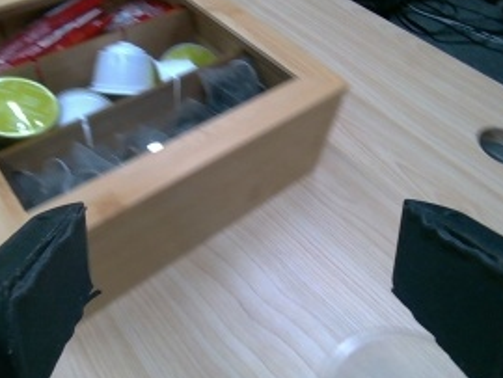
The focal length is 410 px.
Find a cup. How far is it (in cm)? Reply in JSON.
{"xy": [125, 75], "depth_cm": 28.3}
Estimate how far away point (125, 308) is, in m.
0.251
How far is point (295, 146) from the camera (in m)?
0.272
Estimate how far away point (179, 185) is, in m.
0.212
